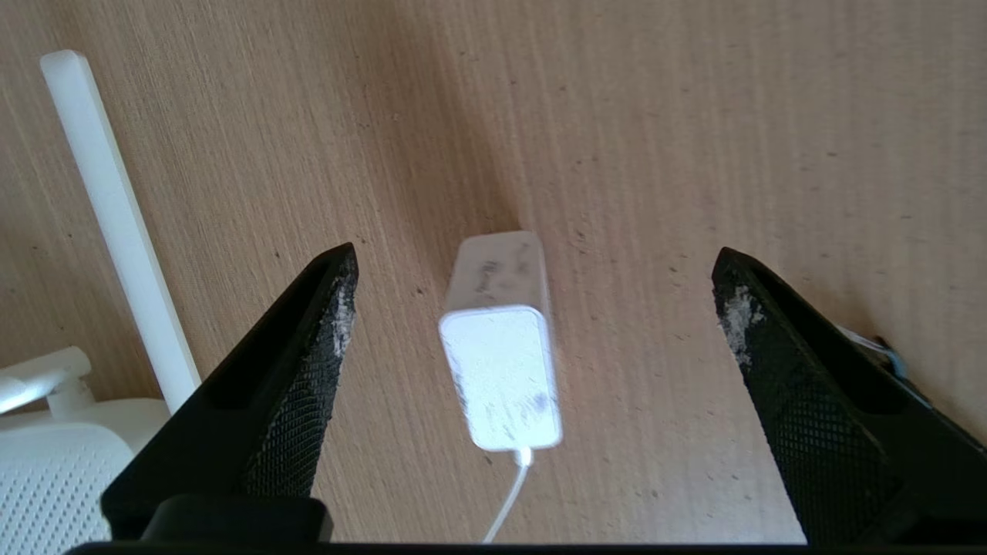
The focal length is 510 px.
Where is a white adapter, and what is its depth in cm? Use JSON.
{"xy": [495, 324], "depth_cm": 12.8}
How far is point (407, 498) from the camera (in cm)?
21.3
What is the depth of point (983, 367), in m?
0.18
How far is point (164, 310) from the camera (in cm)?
19.5
